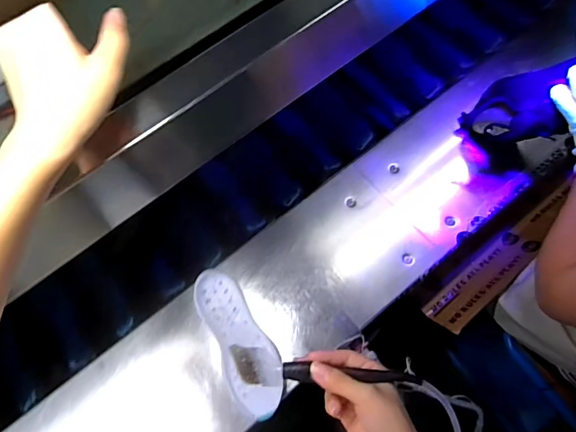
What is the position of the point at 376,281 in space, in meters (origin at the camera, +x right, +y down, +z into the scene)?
(0.150, 0.112, 0.750)

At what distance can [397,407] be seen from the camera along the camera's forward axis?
0.389 m

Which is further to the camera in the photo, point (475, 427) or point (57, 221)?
point (57, 221)

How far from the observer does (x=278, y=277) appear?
30.01 inches

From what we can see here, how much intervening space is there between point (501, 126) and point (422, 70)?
294 millimetres

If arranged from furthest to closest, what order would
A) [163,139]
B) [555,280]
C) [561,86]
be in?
1. [163,139]
2. [561,86]
3. [555,280]

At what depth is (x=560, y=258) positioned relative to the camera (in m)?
0.610

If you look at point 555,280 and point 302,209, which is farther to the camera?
point 302,209

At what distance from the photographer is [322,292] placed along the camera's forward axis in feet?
2.428

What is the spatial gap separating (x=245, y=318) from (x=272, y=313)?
0.383 metres

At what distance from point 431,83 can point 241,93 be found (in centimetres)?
41.6

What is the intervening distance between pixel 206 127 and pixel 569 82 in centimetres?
60.2

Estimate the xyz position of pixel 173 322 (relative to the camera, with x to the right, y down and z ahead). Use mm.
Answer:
(-187, 174, 719)

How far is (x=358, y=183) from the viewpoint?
807mm

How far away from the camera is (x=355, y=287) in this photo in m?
0.747

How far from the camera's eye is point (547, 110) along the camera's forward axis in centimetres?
68.6

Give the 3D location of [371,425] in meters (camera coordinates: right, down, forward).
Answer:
(0.073, 0.182, 0.382)

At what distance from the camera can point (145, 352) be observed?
0.704 meters

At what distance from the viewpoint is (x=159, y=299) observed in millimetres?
773

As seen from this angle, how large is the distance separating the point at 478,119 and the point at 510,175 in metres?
0.118

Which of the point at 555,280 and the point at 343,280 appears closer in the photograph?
the point at 555,280

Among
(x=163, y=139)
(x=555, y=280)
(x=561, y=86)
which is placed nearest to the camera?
(x=555, y=280)

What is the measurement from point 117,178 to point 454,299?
66.2 cm
